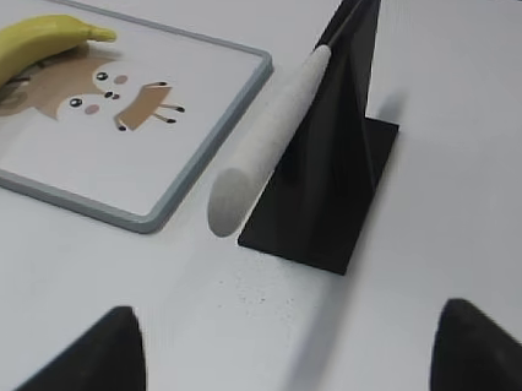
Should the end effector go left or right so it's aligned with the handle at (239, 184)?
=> Left, as far as I can tell.
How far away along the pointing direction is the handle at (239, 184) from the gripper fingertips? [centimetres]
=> Approximately 13.7 cm.
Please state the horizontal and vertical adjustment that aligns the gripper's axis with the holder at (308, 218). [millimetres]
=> You'd move 15 mm right and 84 mm down.
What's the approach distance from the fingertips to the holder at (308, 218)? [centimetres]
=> Around 25.8 cm to go.
